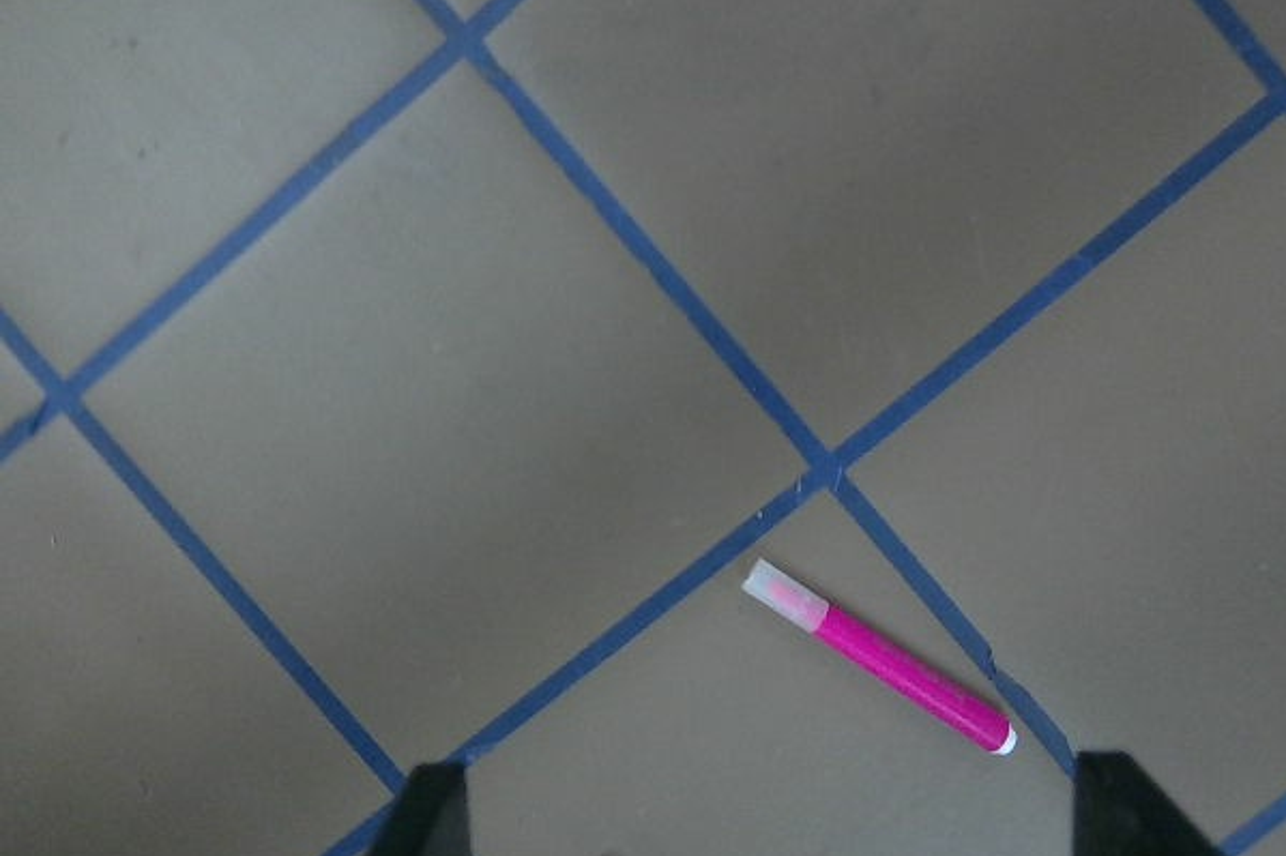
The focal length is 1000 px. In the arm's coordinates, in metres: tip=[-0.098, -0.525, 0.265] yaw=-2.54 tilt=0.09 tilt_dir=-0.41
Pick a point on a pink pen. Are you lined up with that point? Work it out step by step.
Pink pen: pixel (769, 584)
Going straight down, the gripper lands at: (751, 533)
Gap right in the picture ≈ 0.007 m
Gap up in the picture ≈ -0.021 m
Picture right, in the arm's axes = (cos(yaw), sin(yaw)) = (cos(-2.54), sin(-2.54)) = (-0.824, -0.566)
Picture up, in the arm's axes = (-sin(yaw), cos(yaw)) = (0.566, -0.824)
Move = gap right × picture right + gap up × picture up = 0.007 × (-0.824, -0.566) + (-0.021) × (0.566, -0.824) = (-0.018, 0.013) m
Target = tip + move = (-0.098, -0.525) + (-0.018, 0.013) = (-0.116, -0.512) m
Length of the move = √((-0.018)² + 0.013²) = 0.022 m
Lined up (within 0.02 m)? 0.022 ≥ 0.02, so no
